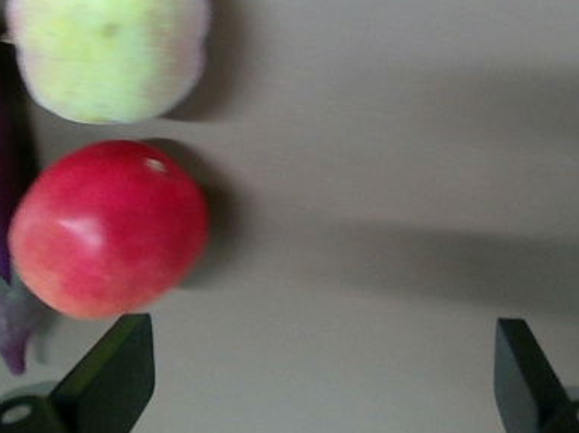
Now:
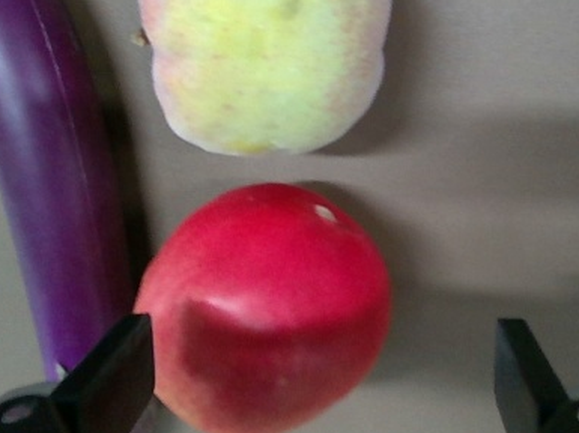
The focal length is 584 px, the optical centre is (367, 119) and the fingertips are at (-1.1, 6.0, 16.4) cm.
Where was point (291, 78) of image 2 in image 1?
[112, 76]
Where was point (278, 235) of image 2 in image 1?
[114, 179]
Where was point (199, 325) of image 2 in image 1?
[51, 237]
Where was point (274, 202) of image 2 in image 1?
[113, 156]
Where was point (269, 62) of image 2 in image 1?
[96, 65]
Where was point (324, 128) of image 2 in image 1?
[144, 108]
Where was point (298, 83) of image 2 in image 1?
[118, 79]
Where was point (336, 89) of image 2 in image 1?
[149, 83]
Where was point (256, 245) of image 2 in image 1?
[96, 186]
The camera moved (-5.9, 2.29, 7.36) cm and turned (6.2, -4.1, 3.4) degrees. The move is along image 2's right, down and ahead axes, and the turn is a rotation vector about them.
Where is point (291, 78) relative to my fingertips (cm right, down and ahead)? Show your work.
Match in image 1: (112, 76)
Lens distortion: small
With the camera's turn undone = (112, 76) rotated by (-6.2, 4.1, -3.4) degrees = (160, 153)
Parallax in x = 160 - 291 = -131 px
Pixels from centre = 160 - 367 = -207 px
Depth = (focal length * move right - pixels from centre * move ahead) / parallax = (584 * (-5.9) - (-207) * 7.36) / (-131) = (-3445.6 - (-1523.52)) / (-131) = -1922.08 / (-131) = 14.7 cm
Right of the camera = (x - centre x) * depth / focal length = (291 - 367) * 14.7 / 584 = -1.9 cm
Down from the camera = (y - centre y) * depth / focal length = (78 - 119) * 14.7 / 584 = -1.0 cm
Offset = (right, down, depth) - fingertips = (-1.9, -1.0, 14.7) - (-1.1, 6.0, 16.4) = (-0.8, -7.0, -1.7) cm
Between the fingers? no
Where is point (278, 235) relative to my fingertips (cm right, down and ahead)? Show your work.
Match in image 1: (114, 179)
Lens distortion: small
With the camera's turn undone = (114, 179) rotated by (-6.2, 4.1, -3.4) degrees = (164, 255)
Parallax in x = 164 - 278 = -114 px
Pixels from centre = 164 - 367 = -203 px
Depth = (focal length * move right - pixels from centre * move ahead) / parallax = (584 * (-5.9) - (-203) * 7.36) / (-114) = (-3445.6 - (-1494.08)) / (-114) = -1951.52 / (-114) = 17.1 cm
Right of the camera = (x - centre x) * depth / focal length = (278 - 367) * 17.1 / 584 = -2.6 cm
Down from the camera = (y - centre y) * depth / focal length = (235 - 119) * 17.1 / 584 = 3.4 cm
Offset = (right, down, depth) - fingertips = (-2.6, 3.4, 17.1) - (-1.1, 6.0, 16.4) = (-1.5, -2.6, 0.7) cm
Between the fingers? no
